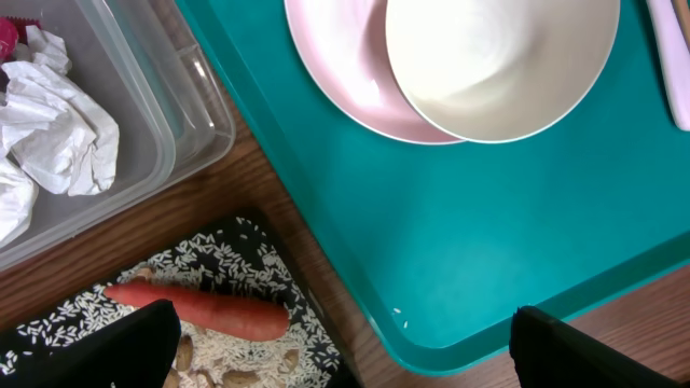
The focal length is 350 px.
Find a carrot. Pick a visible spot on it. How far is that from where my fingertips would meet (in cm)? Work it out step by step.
Where the fingertips would meet: at (342, 318), depth ≈ 9.5 cm
Carrot: at (252, 319), depth ≈ 24.5 cm
Forward = object depth - fingertip depth = 24.5 - 9.5 = 15.0 cm
Right of the fingertips ≈ -6.5 cm
Down from the fingertips ≈ 5.4 cm
Total distance = √(forward² + right² + down²) = √(15.0² + (-6.5)² + 5.4²) = 17.2 cm
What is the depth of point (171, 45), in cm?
21.8
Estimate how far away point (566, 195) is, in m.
0.258
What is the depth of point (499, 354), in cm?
27.6
